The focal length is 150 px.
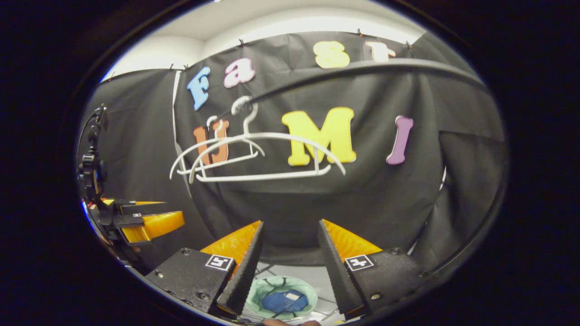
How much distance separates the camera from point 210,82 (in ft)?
2.27

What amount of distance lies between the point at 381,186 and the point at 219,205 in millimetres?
987

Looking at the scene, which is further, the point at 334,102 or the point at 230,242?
the point at 334,102

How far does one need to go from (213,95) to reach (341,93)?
2.455ft

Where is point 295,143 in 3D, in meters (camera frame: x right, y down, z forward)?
(0.020, -0.122, 0.671)

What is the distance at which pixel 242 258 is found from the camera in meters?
0.08

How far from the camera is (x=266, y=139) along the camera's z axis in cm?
69.5

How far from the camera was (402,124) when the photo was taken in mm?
554

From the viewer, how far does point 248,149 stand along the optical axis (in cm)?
72.6

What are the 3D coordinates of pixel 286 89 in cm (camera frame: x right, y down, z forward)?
(-0.7, -13.0, 18.8)

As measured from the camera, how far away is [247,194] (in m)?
0.79

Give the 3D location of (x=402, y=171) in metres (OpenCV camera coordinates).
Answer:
(0.599, 0.032, 0.615)

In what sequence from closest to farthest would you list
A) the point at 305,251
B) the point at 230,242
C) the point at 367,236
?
the point at 230,242, the point at 367,236, the point at 305,251

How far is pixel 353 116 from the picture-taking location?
1.980 ft

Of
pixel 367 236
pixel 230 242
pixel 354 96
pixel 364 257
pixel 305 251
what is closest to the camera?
pixel 364 257

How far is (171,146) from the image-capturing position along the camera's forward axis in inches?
27.28

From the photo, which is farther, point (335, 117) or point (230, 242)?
point (335, 117)

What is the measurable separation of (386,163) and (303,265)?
1009 millimetres

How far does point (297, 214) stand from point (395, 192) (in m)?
0.58

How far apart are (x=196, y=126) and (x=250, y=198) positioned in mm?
630

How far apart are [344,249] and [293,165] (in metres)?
0.62

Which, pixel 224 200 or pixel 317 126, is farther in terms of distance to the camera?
pixel 224 200

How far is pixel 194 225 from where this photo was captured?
0.79 meters
